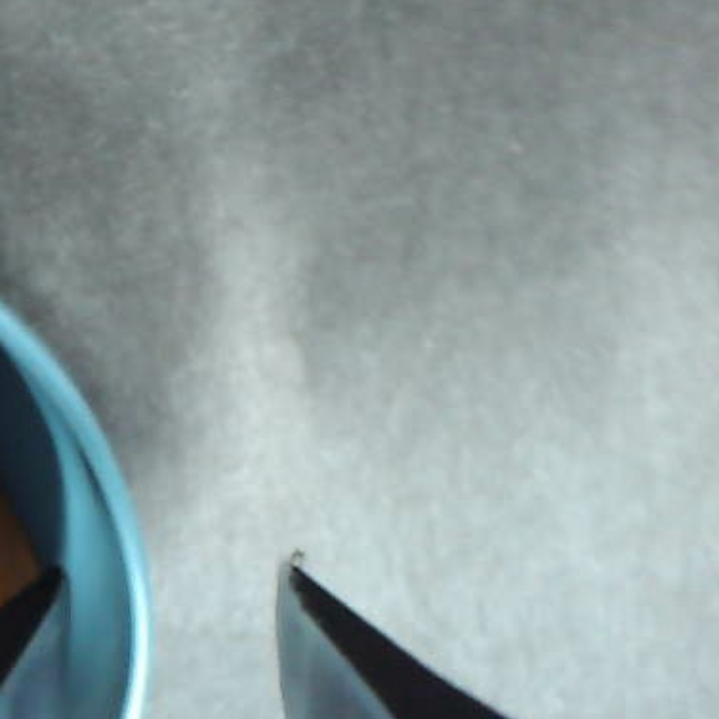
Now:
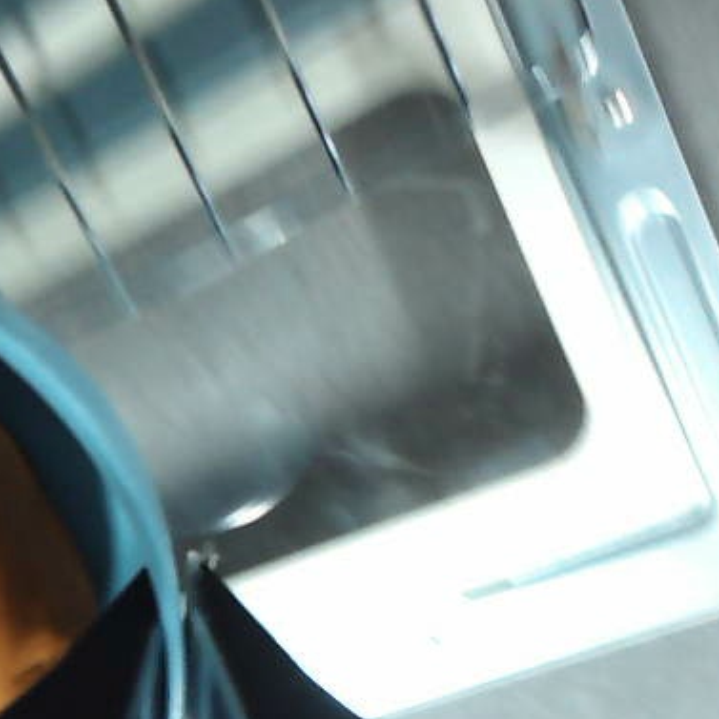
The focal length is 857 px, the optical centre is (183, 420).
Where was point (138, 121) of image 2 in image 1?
out of view
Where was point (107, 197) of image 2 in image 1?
out of view
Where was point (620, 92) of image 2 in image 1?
out of view
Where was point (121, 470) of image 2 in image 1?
moved
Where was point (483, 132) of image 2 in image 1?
out of view
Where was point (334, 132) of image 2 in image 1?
out of view
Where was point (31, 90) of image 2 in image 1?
out of view
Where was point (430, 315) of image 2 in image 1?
out of view
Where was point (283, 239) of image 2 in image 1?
out of view
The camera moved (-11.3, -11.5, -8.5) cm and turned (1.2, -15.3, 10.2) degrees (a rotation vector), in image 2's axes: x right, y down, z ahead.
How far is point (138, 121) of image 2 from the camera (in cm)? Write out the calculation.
Match in image 1: out of view, so can't triangulate
Depth by eye ≈ 23.5 cm
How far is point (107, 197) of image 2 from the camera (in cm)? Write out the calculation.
Match in image 1: out of view, so can't triangulate
Depth by eye ≈ 24.3 cm
